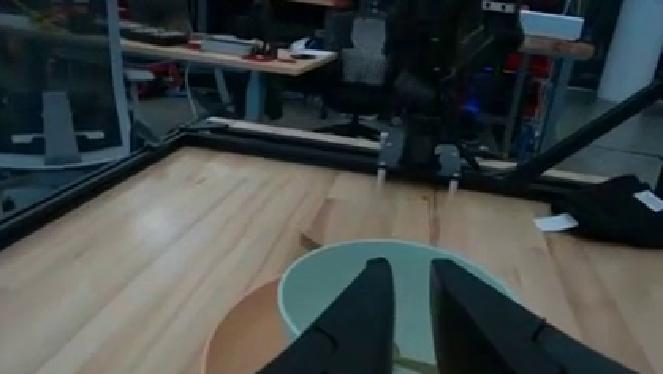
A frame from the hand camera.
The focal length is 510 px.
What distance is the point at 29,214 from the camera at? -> 52.3 cm
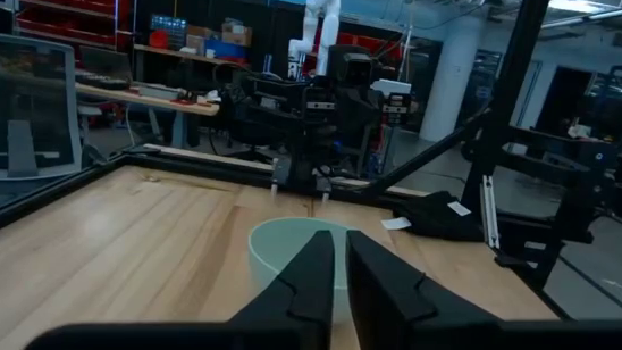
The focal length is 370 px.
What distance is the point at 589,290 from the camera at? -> 245.2 cm
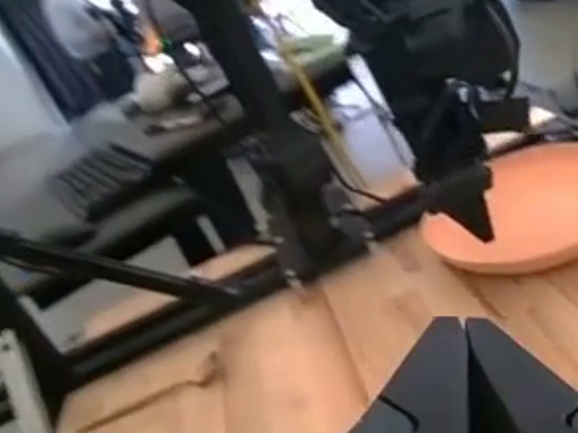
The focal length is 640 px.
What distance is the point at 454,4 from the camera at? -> 44.6 cm
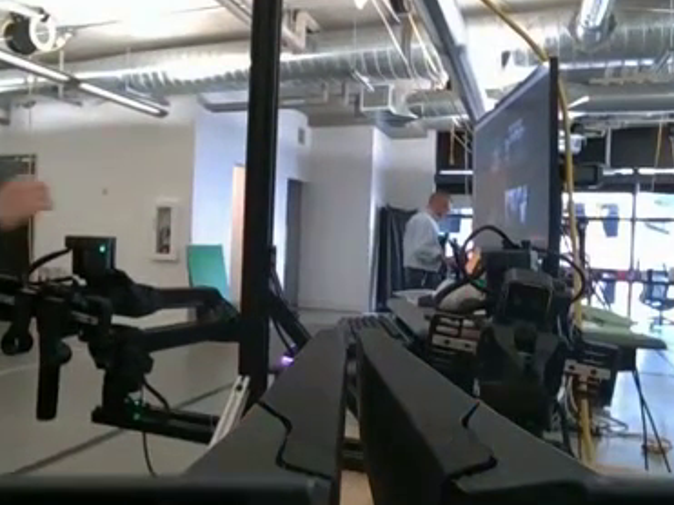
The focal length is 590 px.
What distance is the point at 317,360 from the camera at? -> 8.9 cm
